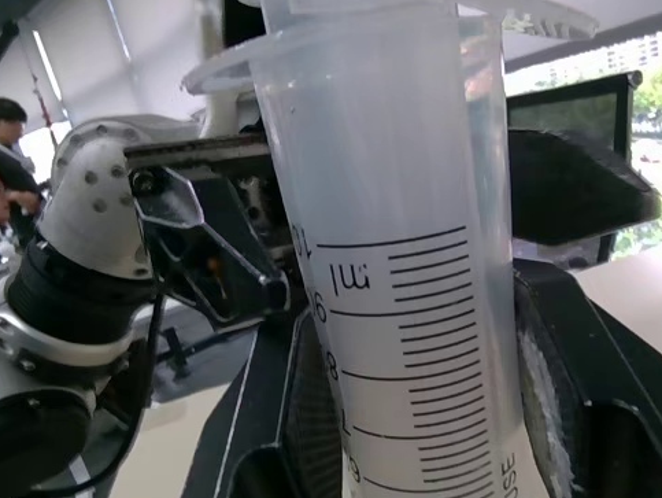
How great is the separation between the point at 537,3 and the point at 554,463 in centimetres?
6.1

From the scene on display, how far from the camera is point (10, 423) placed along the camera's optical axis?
23.2 cm

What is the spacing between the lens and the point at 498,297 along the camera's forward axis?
3.02 inches

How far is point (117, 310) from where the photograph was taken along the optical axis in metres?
0.24

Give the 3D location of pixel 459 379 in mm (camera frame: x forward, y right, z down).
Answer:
(76, 18, 19)

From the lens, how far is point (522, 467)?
0.09 meters

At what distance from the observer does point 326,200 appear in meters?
0.07

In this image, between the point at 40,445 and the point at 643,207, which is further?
the point at 40,445

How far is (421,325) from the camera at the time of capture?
73 millimetres

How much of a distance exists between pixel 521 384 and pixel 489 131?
0.130ft

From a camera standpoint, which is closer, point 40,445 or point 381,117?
point 381,117

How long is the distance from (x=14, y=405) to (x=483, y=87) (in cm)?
24.2

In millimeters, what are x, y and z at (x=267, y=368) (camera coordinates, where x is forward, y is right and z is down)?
(73, -8, 16)

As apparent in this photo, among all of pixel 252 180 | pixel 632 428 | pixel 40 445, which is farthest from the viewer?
pixel 40 445

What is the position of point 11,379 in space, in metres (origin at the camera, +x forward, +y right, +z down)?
(0.236, -0.137, 0.056)

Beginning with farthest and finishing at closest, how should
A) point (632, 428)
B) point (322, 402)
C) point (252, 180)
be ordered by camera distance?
point (252, 180) → point (322, 402) → point (632, 428)

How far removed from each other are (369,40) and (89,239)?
0.18 metres

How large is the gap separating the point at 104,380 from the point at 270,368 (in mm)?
220

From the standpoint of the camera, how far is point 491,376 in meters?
0.08

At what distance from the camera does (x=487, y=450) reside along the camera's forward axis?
0.267 ft

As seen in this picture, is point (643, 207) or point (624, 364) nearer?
point (624, 364)

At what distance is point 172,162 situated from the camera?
0.361ft

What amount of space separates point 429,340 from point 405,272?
0.41 inches
